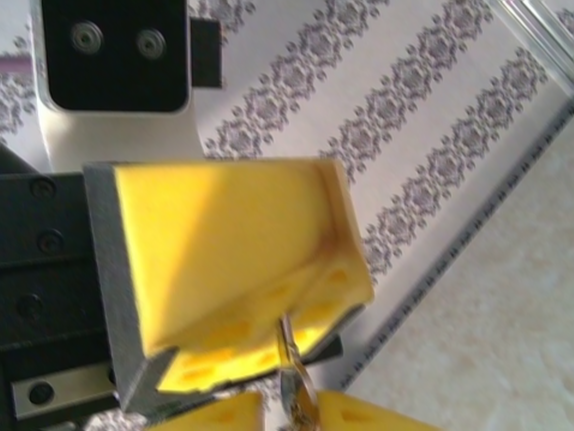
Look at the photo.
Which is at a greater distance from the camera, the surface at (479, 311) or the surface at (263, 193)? surface at (479, 311)
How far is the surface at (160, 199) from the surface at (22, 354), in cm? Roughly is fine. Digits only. 8
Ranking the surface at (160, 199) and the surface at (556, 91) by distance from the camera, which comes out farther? surface at (556, 91)
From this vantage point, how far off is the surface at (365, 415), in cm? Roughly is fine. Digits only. 8
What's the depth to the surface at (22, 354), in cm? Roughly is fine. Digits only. 12
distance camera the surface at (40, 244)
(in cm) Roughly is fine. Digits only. 12
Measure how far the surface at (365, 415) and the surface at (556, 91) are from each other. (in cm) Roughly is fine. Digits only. 83
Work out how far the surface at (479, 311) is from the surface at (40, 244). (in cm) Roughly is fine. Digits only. 53
